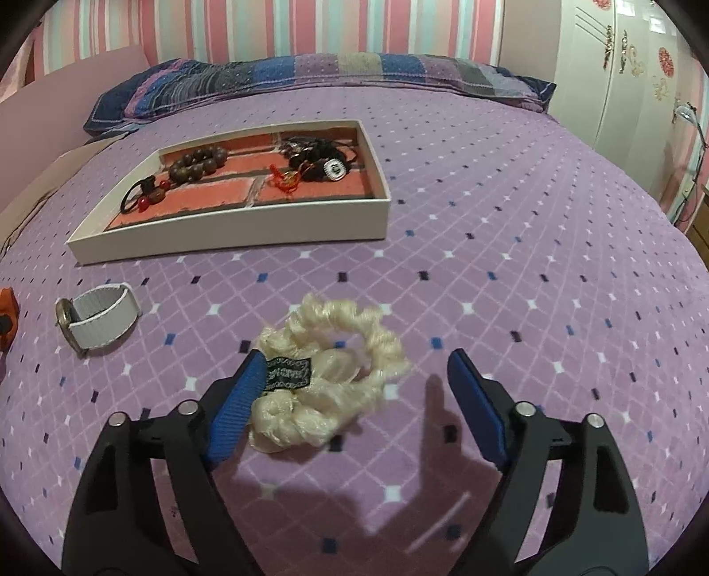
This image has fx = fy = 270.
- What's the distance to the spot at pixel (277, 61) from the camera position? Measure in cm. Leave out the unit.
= 77.3
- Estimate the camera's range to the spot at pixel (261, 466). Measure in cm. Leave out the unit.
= 9.5
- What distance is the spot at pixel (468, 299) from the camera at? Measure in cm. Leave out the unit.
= 16.4
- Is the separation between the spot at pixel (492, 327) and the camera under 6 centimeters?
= Nope.
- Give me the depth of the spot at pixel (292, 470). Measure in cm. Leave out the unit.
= 9.6
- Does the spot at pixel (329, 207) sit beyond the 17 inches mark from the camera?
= Nope.
